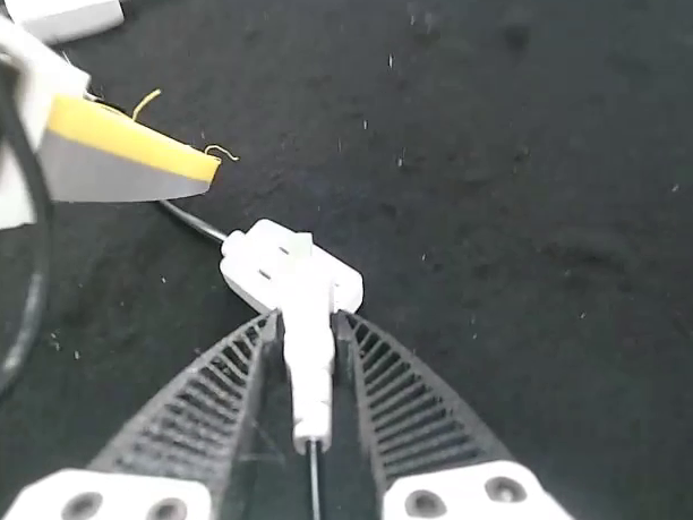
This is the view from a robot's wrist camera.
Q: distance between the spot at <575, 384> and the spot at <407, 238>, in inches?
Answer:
3.2 in
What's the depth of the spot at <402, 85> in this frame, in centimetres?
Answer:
23.6 cm
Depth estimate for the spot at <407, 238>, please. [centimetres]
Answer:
20.6 cm
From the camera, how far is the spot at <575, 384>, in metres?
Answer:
0.184 m
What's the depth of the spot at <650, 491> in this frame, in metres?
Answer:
0.171 m
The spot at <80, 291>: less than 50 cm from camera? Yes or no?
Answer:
yes
